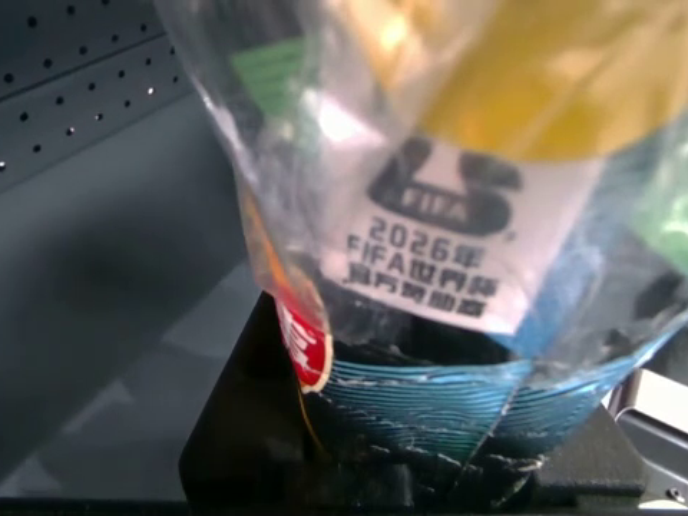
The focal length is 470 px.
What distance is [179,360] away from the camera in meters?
0.243

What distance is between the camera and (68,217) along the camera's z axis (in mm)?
291

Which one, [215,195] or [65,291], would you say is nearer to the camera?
[65,291]

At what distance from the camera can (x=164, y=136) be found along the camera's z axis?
35.8cm

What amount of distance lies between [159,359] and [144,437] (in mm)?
41

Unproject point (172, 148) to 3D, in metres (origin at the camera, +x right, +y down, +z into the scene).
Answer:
(-0.128, -0.082, 0.352)

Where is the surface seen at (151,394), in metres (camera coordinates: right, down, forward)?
(-0.094, 0.067, 0.229)

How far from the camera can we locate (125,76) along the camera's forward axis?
0.338 meters

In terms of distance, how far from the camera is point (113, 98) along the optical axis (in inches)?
13.29

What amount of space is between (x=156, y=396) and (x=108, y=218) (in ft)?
0.422

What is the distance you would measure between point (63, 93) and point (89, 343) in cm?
17.1

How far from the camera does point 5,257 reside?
0.265 m

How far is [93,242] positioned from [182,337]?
87mm

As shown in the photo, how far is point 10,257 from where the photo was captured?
0.265 metres

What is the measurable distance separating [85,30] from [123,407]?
9.26 inches

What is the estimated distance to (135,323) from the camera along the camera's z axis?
0.832 ft

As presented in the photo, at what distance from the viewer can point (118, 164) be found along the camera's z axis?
33.0 cm

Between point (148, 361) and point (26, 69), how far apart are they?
19.1 centimetres

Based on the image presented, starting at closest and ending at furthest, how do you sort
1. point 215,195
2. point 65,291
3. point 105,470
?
1. point 105,470
2. point 65,291
3. point 215,195

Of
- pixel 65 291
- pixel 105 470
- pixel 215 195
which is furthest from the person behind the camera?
pixel 215 195

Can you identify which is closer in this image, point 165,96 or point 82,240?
point 82,240

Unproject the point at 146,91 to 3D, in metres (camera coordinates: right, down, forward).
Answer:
(-0.151, -0.128, 0.359)
